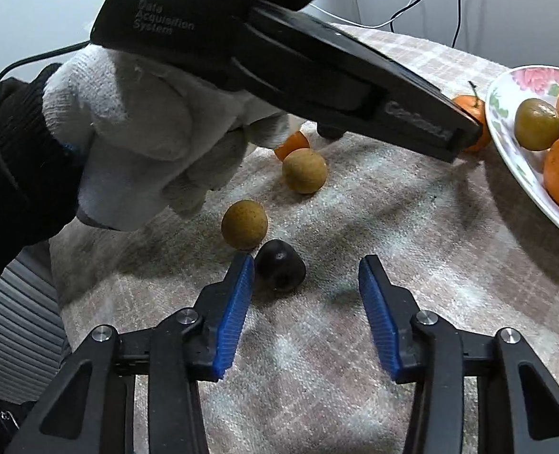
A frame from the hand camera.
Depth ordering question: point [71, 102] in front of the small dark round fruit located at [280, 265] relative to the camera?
yes
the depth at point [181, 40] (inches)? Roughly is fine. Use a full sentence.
Point [181, 40] is at a depth of 2 in.
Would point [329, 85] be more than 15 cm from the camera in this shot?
no
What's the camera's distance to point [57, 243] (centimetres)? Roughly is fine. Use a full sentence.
Looking through the camera, point [57, 243] is about 22 cm away.
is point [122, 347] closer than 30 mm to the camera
no
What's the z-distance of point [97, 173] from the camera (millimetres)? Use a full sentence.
The distance between the lens and point [97, 173] is 112 mm.
